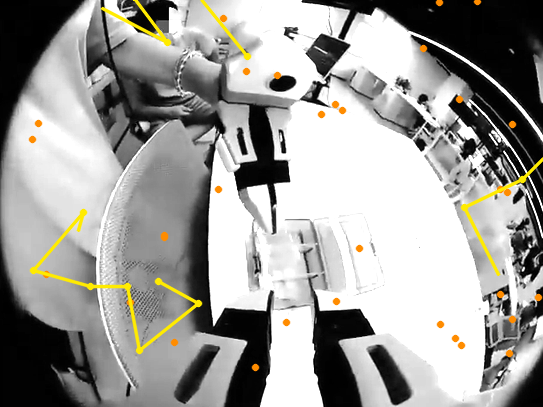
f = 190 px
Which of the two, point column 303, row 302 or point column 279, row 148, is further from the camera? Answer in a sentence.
Between point column 303, row 302 and point column 279, row 148, the object deeper in the scene is point column 303, row 302.
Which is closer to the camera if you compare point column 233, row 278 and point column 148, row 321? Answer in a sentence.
Of point column 233, row 278 and point column 148, row 321, the one in front from the camera's view is point column 148, row 321.
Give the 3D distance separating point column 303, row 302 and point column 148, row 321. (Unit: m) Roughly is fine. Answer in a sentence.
The estimated distance from point column 148, row 321 to point column 303, row 302 is 0.27 m.
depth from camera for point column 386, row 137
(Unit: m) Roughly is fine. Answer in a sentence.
From the lens, point column 386, row 137 is about 0.83 m away.
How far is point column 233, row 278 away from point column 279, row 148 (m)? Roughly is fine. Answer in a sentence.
The distance of point column 233, row 278 from point column 279, row 148 is about 0.24 m.
